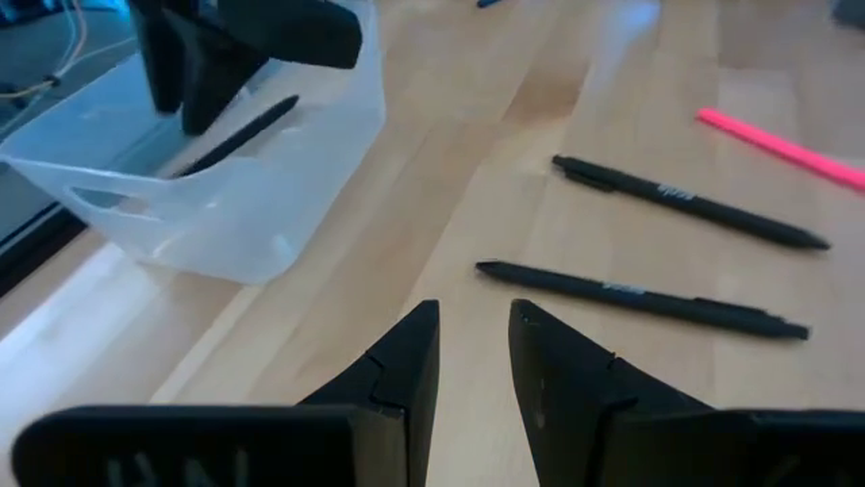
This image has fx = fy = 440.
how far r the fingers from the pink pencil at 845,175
~26.0 centimetres
